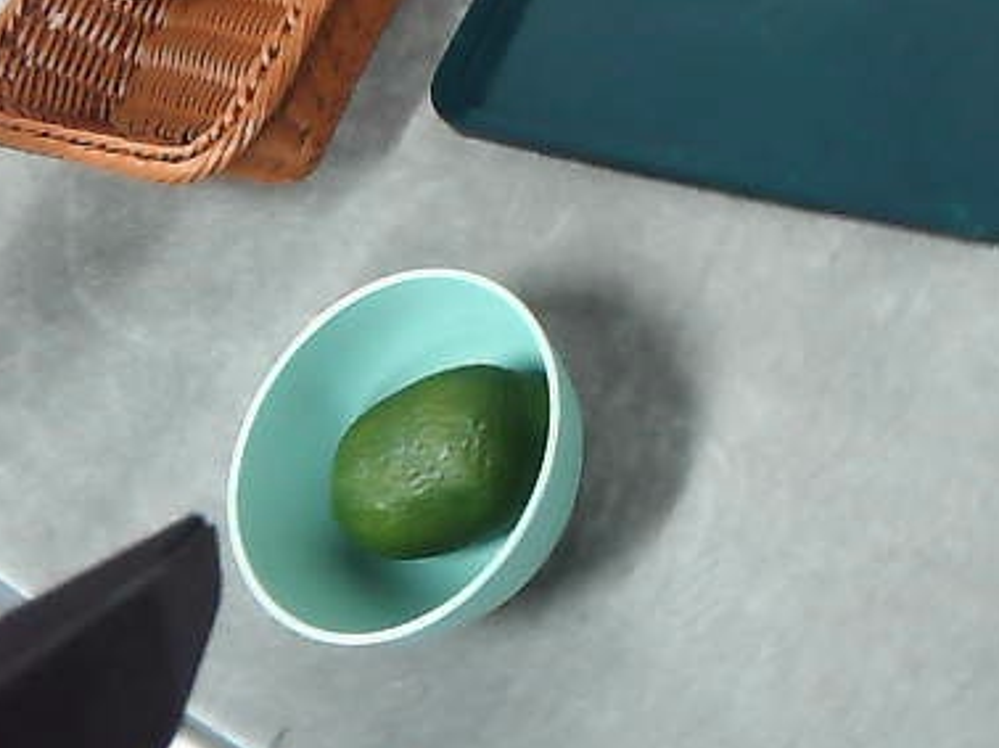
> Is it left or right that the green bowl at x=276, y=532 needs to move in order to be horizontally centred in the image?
right
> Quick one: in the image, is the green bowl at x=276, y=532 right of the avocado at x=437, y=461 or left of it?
left
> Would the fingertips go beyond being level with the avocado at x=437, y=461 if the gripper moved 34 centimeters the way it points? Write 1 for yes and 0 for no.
1
